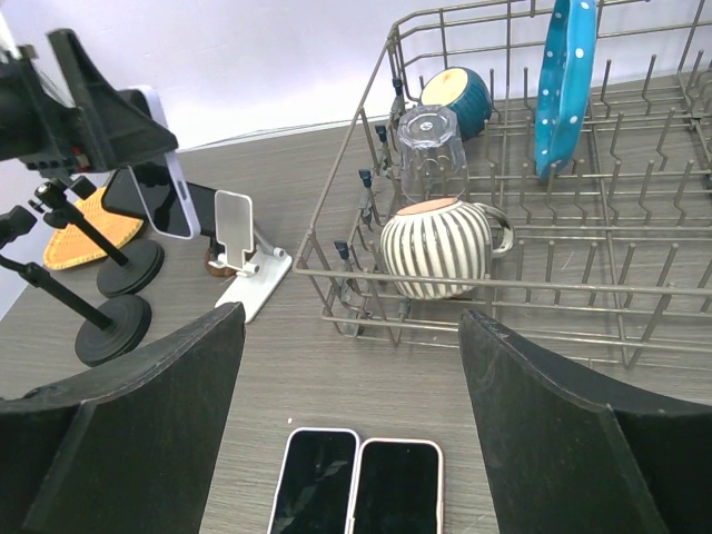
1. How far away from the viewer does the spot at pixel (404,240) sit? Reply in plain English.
The depth is 37.4 cm.
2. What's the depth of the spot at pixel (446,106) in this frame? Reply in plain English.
I'd say 51.1 cm.
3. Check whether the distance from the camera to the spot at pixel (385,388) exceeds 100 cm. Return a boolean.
false
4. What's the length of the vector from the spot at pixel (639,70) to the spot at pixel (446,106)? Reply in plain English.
They're about 31.2 cm apart.
